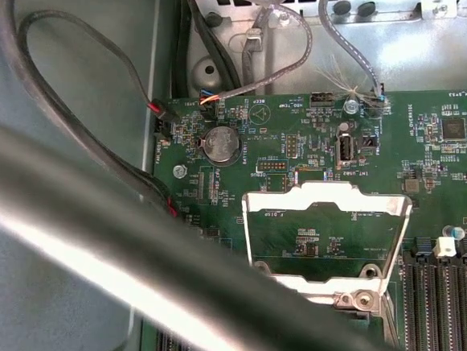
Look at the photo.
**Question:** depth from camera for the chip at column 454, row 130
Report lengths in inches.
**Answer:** ~6.5 in.

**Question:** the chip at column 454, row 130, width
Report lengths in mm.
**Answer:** ~11 mm.

